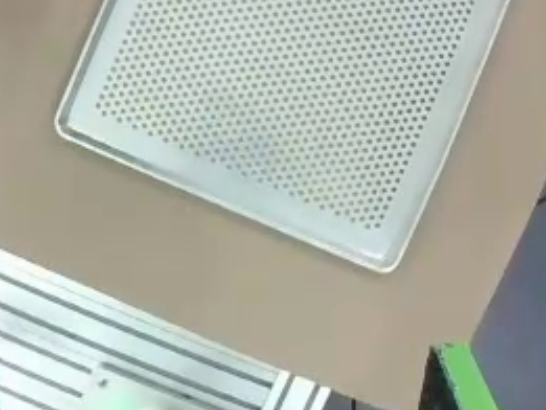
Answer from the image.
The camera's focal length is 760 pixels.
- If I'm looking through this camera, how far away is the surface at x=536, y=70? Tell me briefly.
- 62 centimetres, roughly.
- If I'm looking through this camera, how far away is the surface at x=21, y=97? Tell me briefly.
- 60 centimetres, roughly.
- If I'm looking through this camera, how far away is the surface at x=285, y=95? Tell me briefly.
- 61 centimetres, roughly.
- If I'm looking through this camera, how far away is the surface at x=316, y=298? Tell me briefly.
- 64 centimetres, roughly.
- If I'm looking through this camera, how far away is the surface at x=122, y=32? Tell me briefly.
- 60 centimetres, roughly.
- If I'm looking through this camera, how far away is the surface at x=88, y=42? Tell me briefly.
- 59 centimetres, roughly.
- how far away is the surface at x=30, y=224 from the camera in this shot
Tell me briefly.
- Its depth is about 62 centimetres.
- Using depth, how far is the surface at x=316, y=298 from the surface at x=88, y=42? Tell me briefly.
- Estimated: 28 centimetres.
